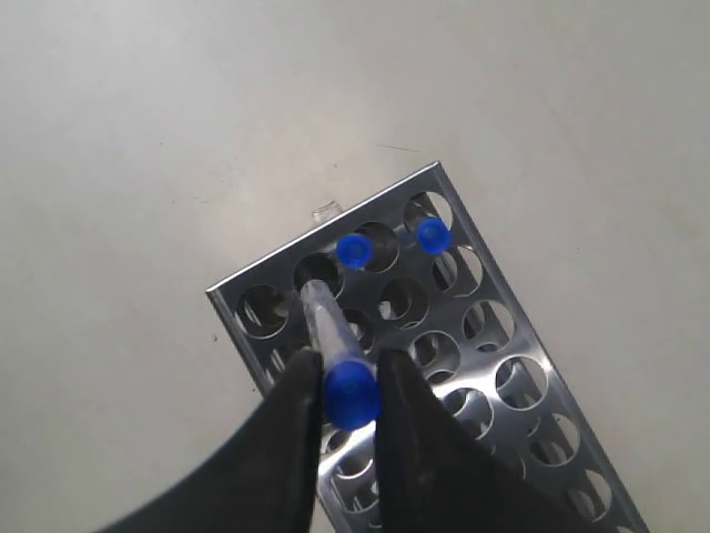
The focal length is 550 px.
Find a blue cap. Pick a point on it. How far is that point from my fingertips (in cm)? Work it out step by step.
Where the fingertips would meet: pixel (351, 389), depth ≈ 12.0 cm
Blue cap: pixel (351, 389), depth ≈ 12.1 cm
Forward = object depth - fingertip depth = 12.1 - 12.0 = 0.1 cm
Right of the fingertips ≈ 0.0 cm
Down from the fingertips ≈ 0.0 cm
Distance = √(forward² + right² + down²) = √(0.1² + 0.0² + 0.0²) = 0.1 cm
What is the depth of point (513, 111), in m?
0.320
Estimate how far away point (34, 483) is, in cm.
28.7
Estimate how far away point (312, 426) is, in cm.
9.1
